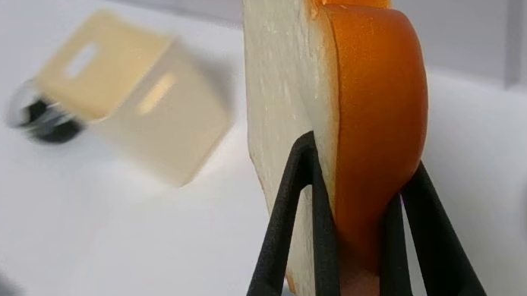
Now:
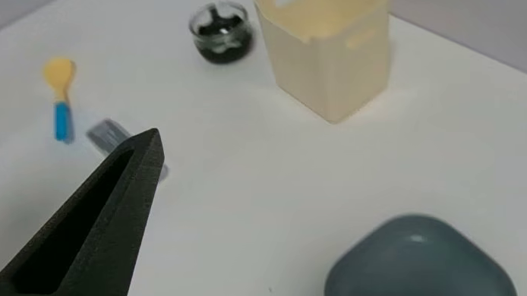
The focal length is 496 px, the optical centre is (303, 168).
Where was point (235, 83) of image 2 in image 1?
[77, 163]
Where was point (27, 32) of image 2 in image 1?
out of view
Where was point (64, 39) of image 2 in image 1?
out of view
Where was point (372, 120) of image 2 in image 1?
[224, 166]
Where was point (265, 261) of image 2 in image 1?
out of view
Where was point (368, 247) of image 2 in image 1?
out of view
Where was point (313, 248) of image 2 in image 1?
out of view
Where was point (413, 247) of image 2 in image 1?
out of view
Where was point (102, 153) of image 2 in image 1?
out of view
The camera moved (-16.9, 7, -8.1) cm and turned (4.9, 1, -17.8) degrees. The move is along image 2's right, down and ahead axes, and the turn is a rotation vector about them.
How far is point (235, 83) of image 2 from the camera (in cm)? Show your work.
In image 1: (77, 163)
Lens distortion: small
Without the rotation = (77, 163) rotated by (-4.9, -1, 17.8) degrees = (73, 134)
Shift in x = 73 − 235 = -162 px
Pixels from centre = 73 − 303 = -230 px
Depth = (focal length × move right − pixels from centre × move ahead) / shift = (496 × (-16.9) − (-230) × (-8.1)) / (-162) = (-8382.4 − 1863) / (-162) = -10245.4 / (-162) = 63.2 cm
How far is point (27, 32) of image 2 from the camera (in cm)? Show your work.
In image 1: out of view, so can't triangulate
Depth ≈ 76.9 cm
